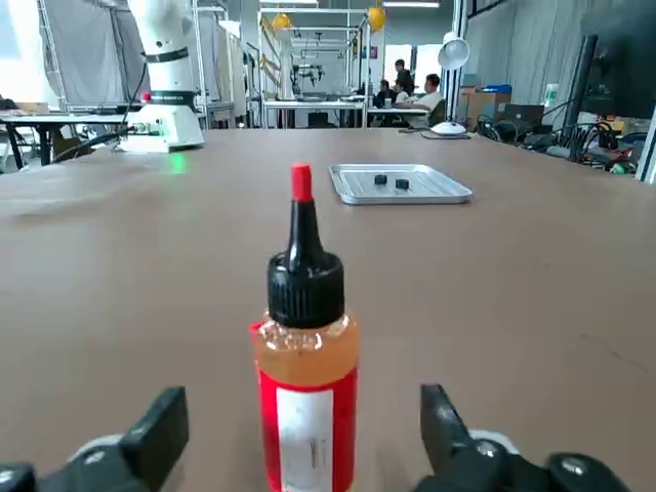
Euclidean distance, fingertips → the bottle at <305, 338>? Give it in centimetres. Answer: 5.1cm.
